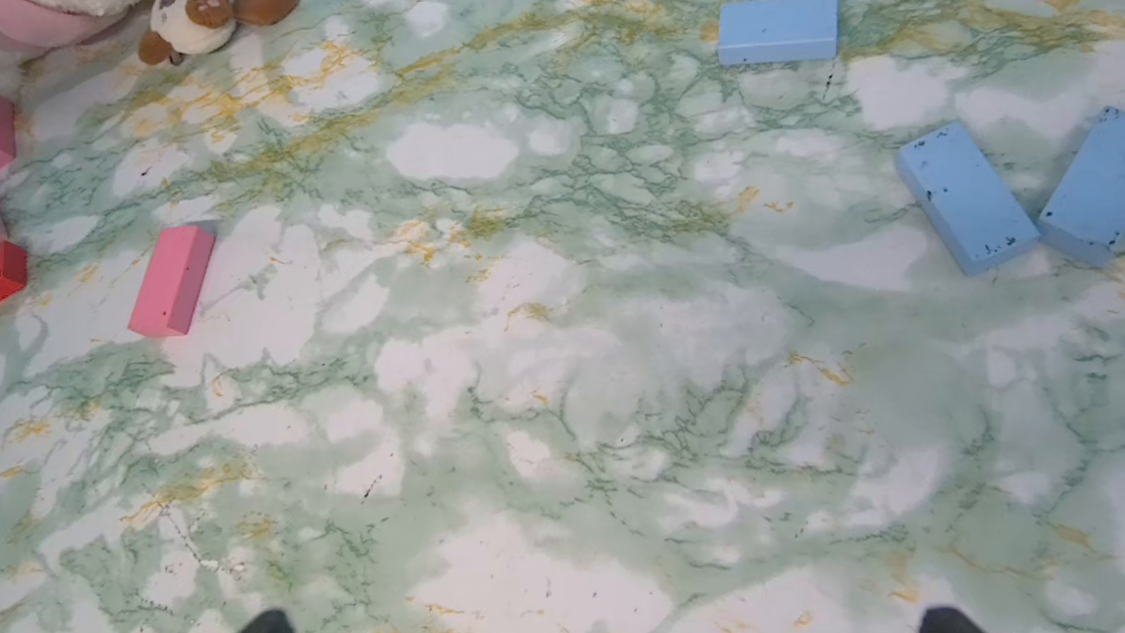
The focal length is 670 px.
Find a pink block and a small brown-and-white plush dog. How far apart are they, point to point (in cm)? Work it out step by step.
Pink block: pixel (174, 274), depth ≈ 38.7 cm
Small brown-and-white plush dog: pixel (202, 7), depth ≈ 45.2 cm
Difference in the image plane ≈ 16.8 cm
Depth difference = 45.2 − 38.7 = 6.5 cm
Total distance = √(difference in the image plane² + depth difference²) = √(16.8² + 6.5²) = 18.0 cm
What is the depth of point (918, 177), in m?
0.300
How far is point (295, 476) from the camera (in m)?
0.330
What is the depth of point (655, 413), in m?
0.299
